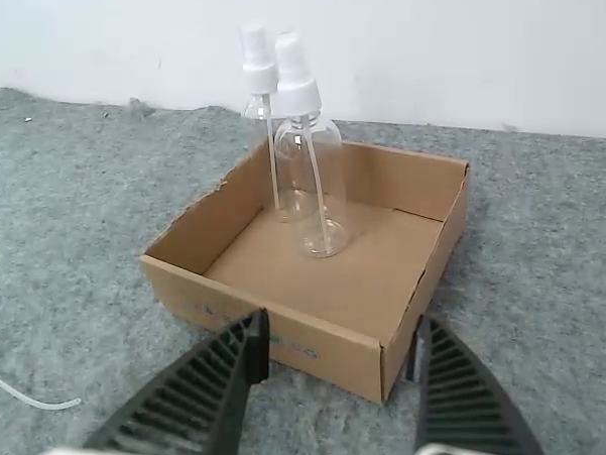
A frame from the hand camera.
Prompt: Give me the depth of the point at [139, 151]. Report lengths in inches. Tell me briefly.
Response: 23.1 inches from the camera.

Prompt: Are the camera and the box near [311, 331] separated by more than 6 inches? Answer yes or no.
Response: Yes

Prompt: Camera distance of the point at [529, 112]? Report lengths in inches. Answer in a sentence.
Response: The depth is 20.3 inches.

